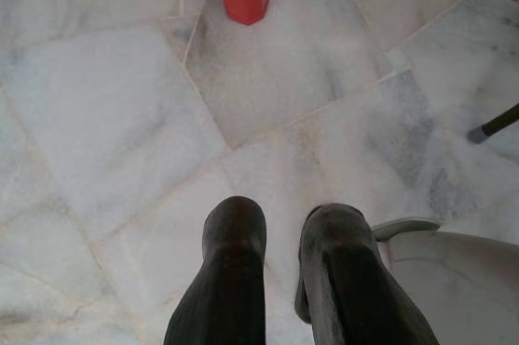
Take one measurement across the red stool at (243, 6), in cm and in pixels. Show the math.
True span ≈ 6.9 cm
Opposite edges: (225, 6), (266, 6)
Apparent span = 266 − 225 = 41 px
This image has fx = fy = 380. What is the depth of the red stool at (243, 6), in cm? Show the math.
Depth = focal length × true span ÷ apparent span = 380 × 6.9 ÷ 41 = 64.0 cm
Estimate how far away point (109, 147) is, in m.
0.654
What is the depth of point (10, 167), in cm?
65.8
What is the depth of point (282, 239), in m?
0.650
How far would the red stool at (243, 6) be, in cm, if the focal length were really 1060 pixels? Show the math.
Depth = focal length × true span ÷ apparent span = 1060 × 6.9 ÷ 41 = 178.4 cm
